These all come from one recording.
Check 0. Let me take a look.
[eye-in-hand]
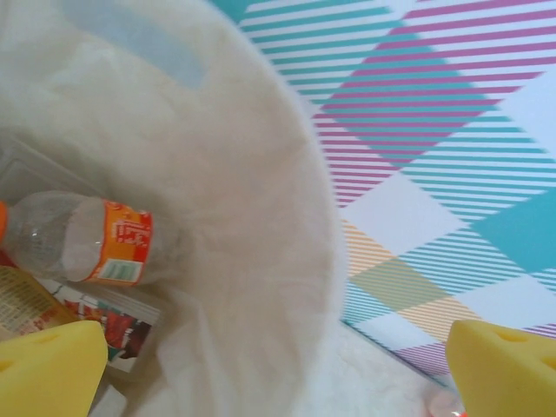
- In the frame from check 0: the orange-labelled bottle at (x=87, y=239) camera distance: 228 mm.
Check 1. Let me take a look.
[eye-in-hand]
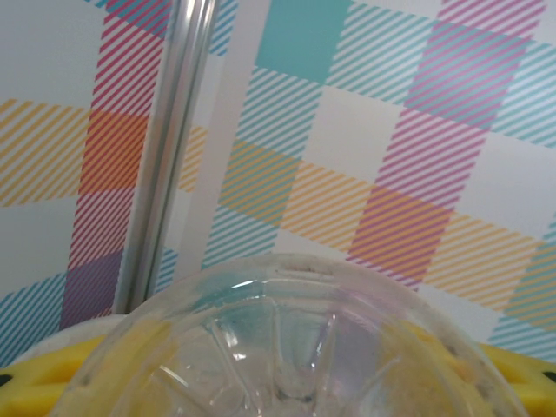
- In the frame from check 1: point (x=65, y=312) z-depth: 384 mm.
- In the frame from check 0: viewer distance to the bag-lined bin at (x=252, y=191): 219 mm.
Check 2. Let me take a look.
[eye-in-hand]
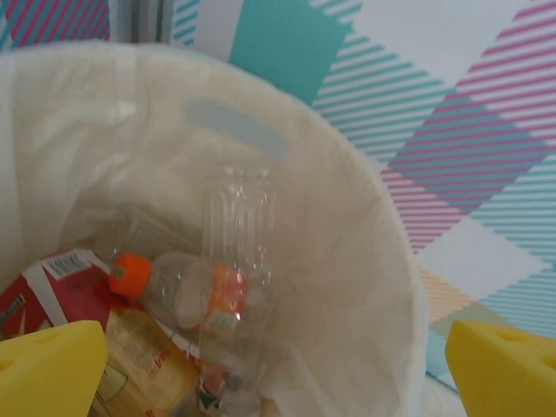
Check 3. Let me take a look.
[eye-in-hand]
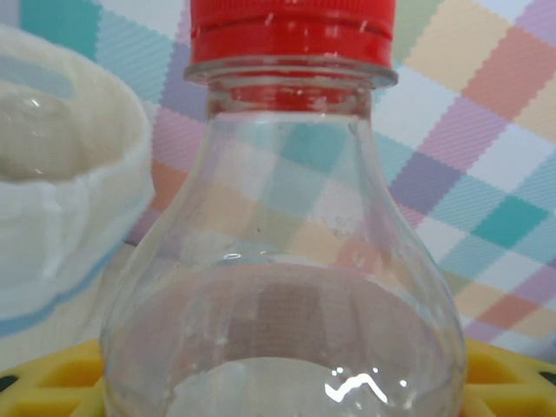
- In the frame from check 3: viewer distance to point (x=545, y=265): 605 mm.
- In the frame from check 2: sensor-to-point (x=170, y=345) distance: 260 mm.
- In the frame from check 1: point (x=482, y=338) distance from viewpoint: 375 mm.
